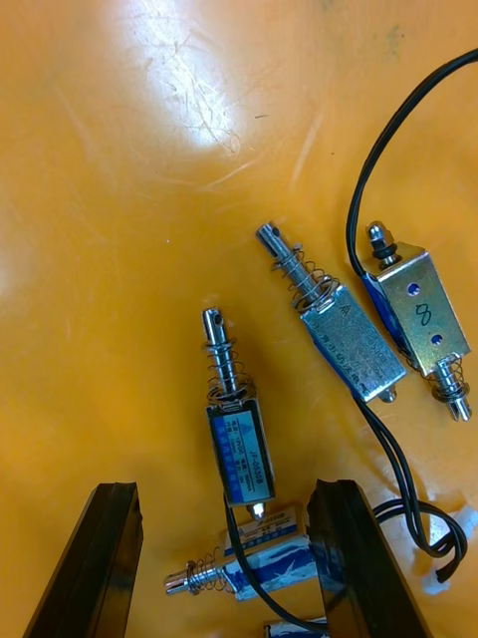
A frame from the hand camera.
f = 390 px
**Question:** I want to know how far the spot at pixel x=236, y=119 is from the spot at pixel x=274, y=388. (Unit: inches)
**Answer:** approximately 2.9 inches

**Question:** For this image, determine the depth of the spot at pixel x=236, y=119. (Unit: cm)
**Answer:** approximately 9.6 centimeters

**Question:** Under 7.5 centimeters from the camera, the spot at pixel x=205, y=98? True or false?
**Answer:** false

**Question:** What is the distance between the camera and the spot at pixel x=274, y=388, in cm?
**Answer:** approximately 11.5 centimeters

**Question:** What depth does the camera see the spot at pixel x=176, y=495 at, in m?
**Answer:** approximately 0.125 meters

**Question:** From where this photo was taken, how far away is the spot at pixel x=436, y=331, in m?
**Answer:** approximately 0.096 meters

